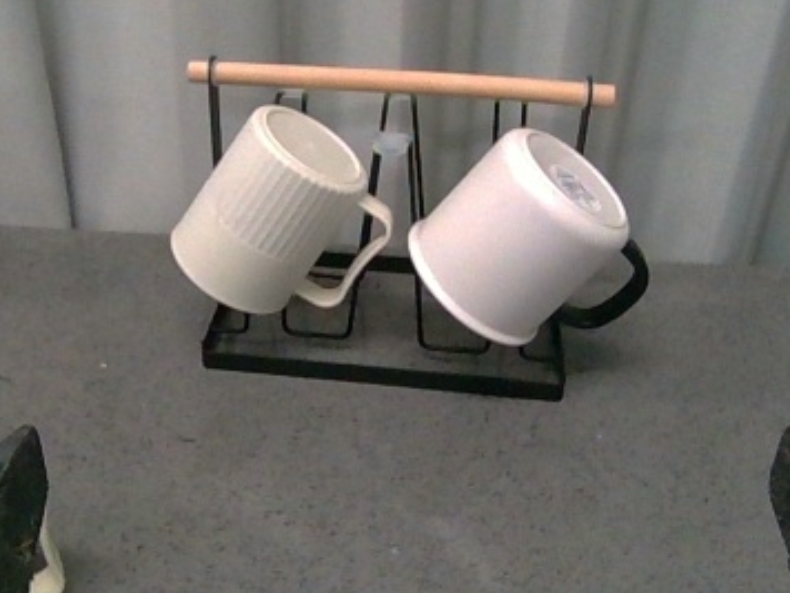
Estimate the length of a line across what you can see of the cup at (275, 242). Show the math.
Actual size ≈ 11.4 cm
Endpoints: (232, 306), (343, 143)
Apparent size = √((343 − 232)² + (306 − 143)²) = 197 px
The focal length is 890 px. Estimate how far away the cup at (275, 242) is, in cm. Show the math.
Distance from the camera = focal length × actual size / apparent size = 890 × 11.4 / 197 = 51.5 cm
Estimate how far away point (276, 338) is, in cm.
57.8
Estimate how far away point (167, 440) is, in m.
0.504
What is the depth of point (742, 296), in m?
0.638
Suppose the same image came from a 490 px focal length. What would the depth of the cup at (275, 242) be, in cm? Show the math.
Distance from the camera = focal length × actual size / apparent size = 490 × 11.4 / 197 = 28.4 cm
